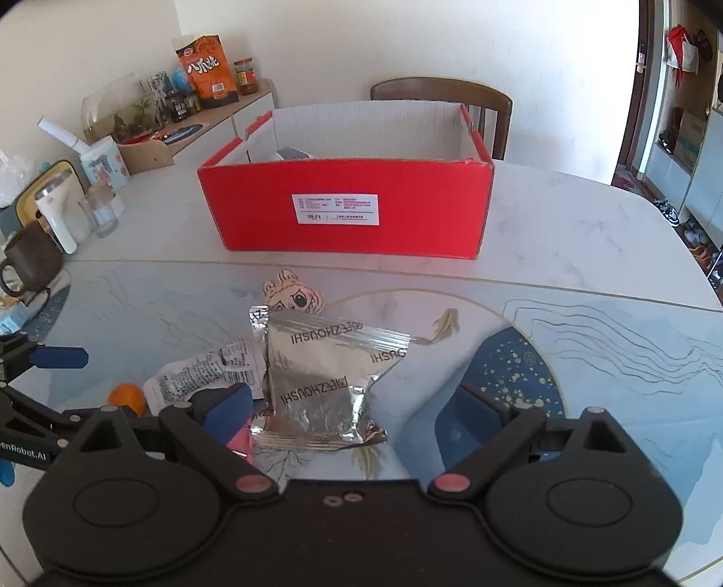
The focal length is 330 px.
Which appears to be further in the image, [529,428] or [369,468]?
[369,468]

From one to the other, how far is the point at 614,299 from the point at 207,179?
428 millimetres

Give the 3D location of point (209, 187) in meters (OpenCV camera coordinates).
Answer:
(-0.144, -0.120, 0.299)

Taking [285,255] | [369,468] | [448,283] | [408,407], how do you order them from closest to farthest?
[369,468]
[408,407]
[448,283]
[285,255]

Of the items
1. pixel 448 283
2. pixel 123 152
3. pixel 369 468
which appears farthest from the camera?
pixel 123 152

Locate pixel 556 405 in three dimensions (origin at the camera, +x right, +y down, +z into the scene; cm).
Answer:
(15.2, 7.3, 21.2)

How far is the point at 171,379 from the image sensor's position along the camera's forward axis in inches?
9.53

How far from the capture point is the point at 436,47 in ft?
2.62

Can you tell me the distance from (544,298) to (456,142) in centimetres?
25.9

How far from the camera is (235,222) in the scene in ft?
1.09

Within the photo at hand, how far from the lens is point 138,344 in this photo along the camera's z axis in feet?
0.95

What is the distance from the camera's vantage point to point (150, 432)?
75 millimetres

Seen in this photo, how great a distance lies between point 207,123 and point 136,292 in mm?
635

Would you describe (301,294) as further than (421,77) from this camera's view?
No

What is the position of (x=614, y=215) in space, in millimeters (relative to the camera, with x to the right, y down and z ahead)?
(377, -134, 366)

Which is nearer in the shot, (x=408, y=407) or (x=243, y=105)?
(x=408, y=407)

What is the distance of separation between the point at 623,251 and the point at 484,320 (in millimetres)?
244

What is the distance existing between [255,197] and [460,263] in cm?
21.1

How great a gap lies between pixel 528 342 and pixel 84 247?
0.66 metres

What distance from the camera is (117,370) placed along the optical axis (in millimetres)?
269

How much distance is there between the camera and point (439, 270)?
316 millimetres

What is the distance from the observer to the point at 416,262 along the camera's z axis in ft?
1.07

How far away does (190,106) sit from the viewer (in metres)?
0.86
